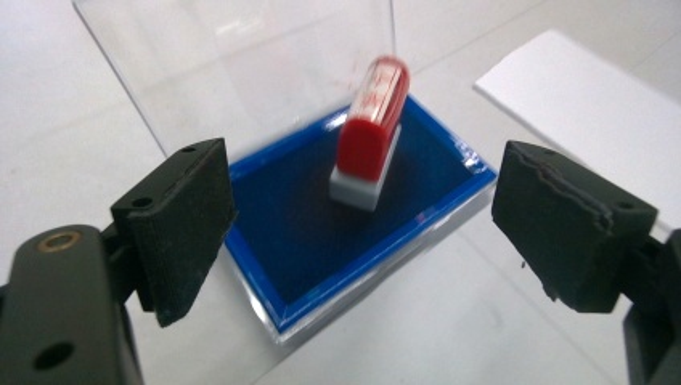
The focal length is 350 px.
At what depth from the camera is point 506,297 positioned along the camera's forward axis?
164mm

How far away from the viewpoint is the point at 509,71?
0.803 feet

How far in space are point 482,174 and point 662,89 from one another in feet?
0.59

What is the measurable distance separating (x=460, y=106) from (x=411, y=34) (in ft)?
0.25

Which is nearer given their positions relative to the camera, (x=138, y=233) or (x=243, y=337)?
(x=138, y=233)

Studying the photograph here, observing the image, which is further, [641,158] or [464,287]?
[641,158]

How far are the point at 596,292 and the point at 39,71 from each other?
0.30 metres

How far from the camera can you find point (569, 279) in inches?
2.94

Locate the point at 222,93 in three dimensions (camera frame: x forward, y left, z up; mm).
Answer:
(221, 74, 63)

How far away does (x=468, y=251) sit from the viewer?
0.17 metres

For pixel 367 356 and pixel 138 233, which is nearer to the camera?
pixel 138 233

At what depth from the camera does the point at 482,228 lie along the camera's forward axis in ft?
0.60

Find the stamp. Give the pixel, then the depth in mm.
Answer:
(370,148), 133 mm

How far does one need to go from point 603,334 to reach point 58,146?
0.29 meters

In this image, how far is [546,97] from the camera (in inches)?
9.18

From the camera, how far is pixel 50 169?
0.19m

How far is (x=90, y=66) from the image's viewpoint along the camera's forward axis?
8.91 inches

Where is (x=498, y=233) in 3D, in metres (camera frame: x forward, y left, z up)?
(0.181, -0.083, -0.022)
